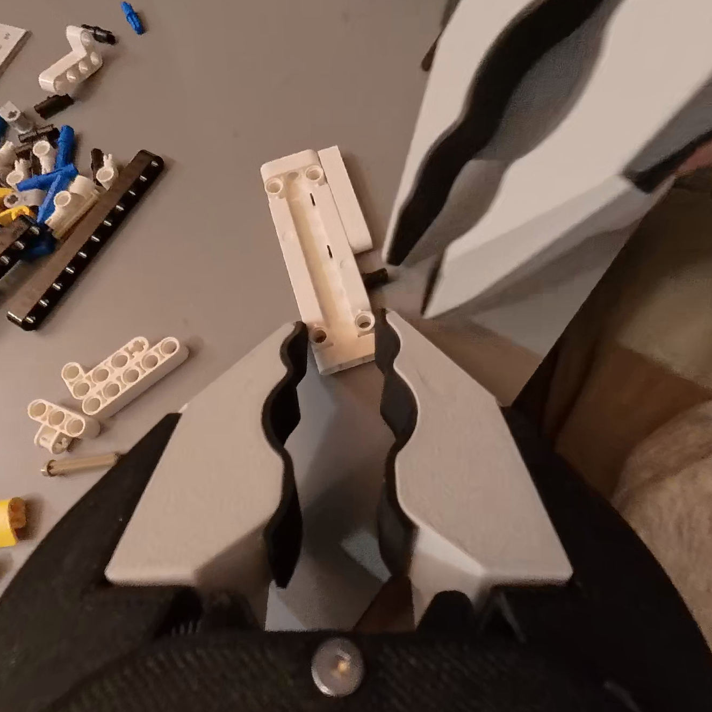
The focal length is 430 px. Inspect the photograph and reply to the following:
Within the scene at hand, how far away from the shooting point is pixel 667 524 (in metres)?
0.14

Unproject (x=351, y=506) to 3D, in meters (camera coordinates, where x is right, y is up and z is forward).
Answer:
(-0.002, -0.048, 0.136)

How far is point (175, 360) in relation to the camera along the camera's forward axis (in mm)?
152

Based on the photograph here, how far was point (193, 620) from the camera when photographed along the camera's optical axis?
62mm

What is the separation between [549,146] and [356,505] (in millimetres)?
110

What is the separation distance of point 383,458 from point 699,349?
180 mm

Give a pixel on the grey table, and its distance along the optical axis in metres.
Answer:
[221, 68], 0.199 metres

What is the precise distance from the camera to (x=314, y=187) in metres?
0.17

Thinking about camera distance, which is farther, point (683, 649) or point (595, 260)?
point (595, 260)

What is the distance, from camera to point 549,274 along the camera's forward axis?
0.509ft

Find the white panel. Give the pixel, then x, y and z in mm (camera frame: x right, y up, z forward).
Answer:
(321, 246), at (-13, 40, 162)

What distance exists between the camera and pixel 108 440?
149 millimetres

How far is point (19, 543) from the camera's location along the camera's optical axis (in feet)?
0.46

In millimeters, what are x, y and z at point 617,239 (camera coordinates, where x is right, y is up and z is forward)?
(92, 40, 157)

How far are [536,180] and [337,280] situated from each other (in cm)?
7.4

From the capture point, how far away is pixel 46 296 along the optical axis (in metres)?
0.16

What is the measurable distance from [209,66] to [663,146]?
193 millimetres
